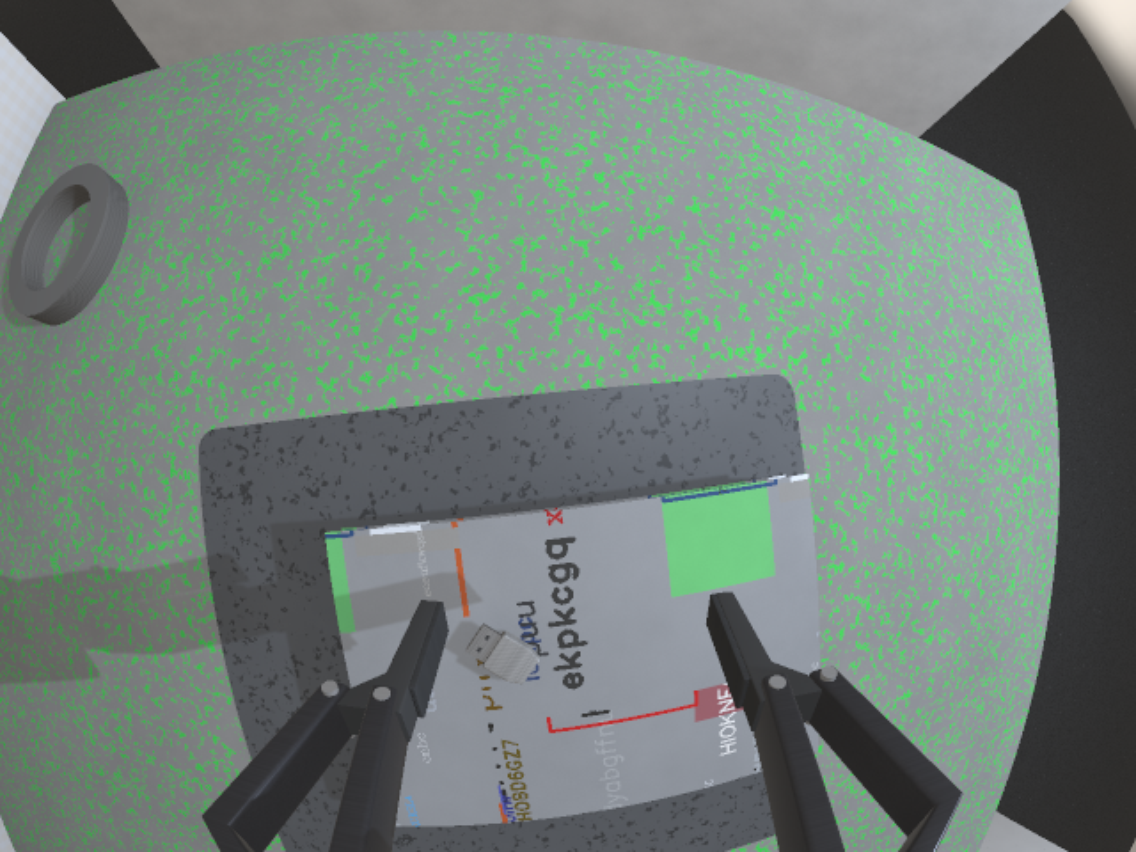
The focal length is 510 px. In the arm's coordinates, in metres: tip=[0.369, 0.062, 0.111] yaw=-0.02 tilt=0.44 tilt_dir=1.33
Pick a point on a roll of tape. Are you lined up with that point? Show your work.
Roll of tape: pixel (89, 254)
Spot straight below the gripper: (563, 587)
Gap right in the image ≈ -0.279 m
Gap up in the image ≈ 0.172 m
Image right, in the arm's axes = (cos(yaw), sin(yaw)) = (cos(-0.02), sin(-0.02)) = (1.000, -0.020)
Image up, in the arm's axes = (-sin(yaw), cos(yaw)) = (0.020, 1.000)
Move = gap right · image right + gap up · image up = -0.279 · (1.000, -0.020) + 0.172 · (0.020, 1.000) = (-0.276, 0.178) m
New position = tip + move = (0.369, 0.062) + (-0.276, 0.178) = (0.093, 0.240) m
Length of the move = √((-0.276)² + 0.178²) = 0.328 m
Lined up (within 0.02 m)? 0.328 ≥ 0.02, so no
